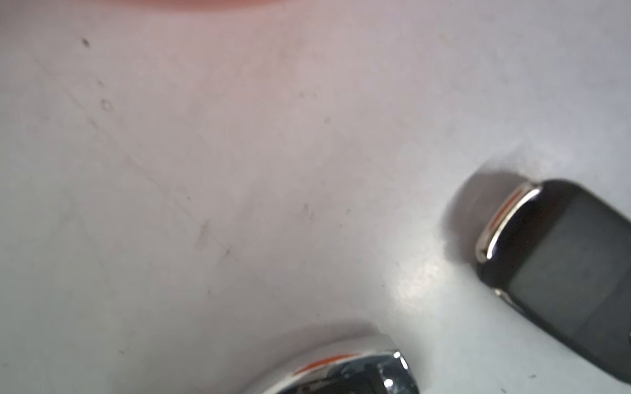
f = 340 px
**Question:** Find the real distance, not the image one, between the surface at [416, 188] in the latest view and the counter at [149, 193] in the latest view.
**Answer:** The distance is about 6.8 cm.

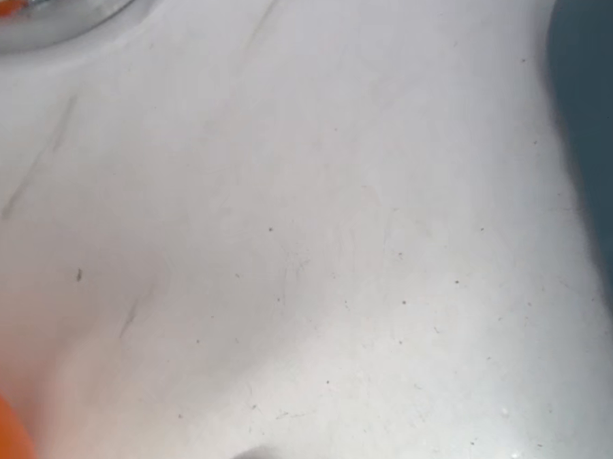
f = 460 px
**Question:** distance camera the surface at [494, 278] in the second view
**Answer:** Its depth is about 16.6 cm.

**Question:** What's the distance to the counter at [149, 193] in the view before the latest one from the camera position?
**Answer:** 7.9 cm from the camera.

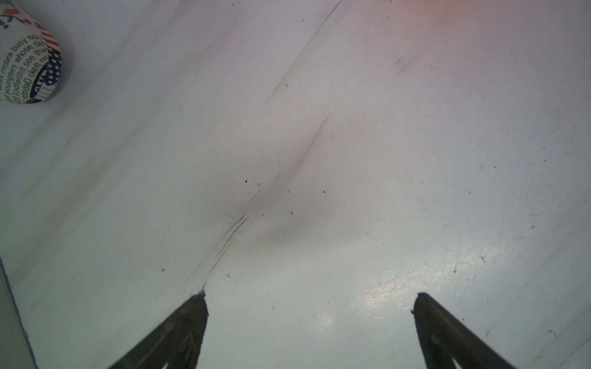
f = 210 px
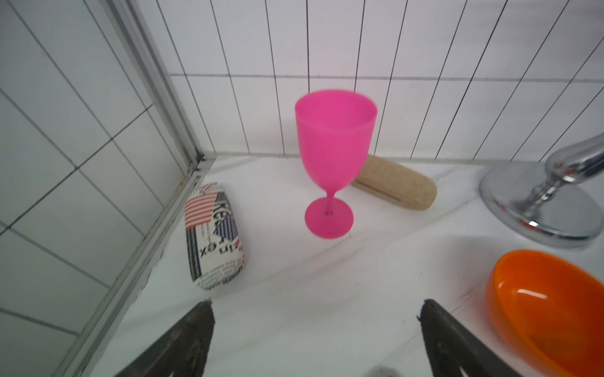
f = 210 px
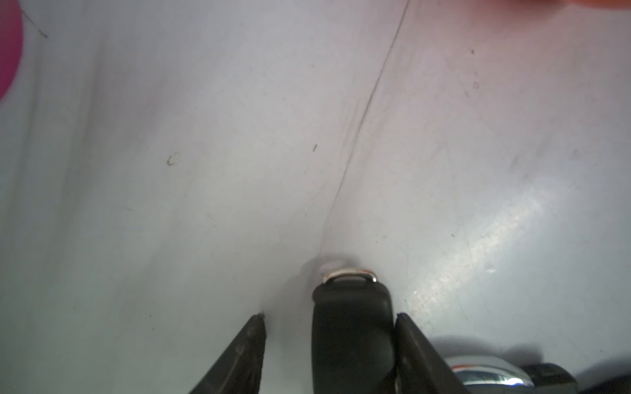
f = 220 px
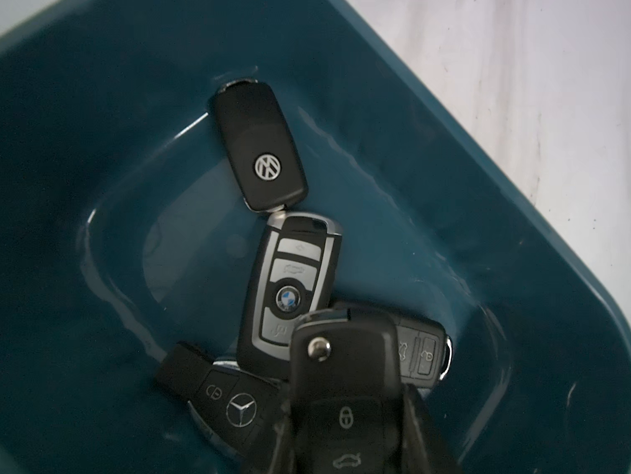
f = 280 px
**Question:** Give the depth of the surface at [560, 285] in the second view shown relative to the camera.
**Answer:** The camera is 16.9 cm from the surface at [560, 285] in the second view shown.

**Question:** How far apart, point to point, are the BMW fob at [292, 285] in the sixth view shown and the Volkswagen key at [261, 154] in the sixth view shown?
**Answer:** 5.9 cm

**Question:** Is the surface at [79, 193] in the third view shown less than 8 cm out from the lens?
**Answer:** No

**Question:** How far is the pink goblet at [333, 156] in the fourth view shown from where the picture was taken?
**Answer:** I'd estimate 19.4 cm.

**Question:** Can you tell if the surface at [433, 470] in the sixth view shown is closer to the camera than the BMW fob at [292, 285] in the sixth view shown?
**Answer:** Yes

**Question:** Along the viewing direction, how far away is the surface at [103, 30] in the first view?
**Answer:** The depth is 7.2 cm.

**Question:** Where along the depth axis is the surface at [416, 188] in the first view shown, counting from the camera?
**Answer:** Somewhere near 9.3 cm.

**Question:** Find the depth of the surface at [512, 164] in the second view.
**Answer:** I'd estimate 17.0 cm.

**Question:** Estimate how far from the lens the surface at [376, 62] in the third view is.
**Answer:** Maybe 17.0 cm.

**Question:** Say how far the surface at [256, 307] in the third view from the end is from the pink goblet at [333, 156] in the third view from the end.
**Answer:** Close to 17.7 cm.

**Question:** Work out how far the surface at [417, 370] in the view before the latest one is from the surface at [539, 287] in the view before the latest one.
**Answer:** Roughly 7.6 cm.

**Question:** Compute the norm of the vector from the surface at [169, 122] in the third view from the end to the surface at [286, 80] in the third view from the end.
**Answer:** ~23.8 cm

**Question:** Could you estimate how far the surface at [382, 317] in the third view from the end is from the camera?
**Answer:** I'd say 22.9 cm.

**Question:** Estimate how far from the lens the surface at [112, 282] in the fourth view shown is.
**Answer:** Its depth is about 30.7 cm.

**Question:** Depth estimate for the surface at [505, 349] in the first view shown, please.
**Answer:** Estimated at 11.0 cm.

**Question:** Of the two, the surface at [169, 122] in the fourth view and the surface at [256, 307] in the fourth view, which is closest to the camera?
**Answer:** The surface at [256, 307] in the fourth view is closest.

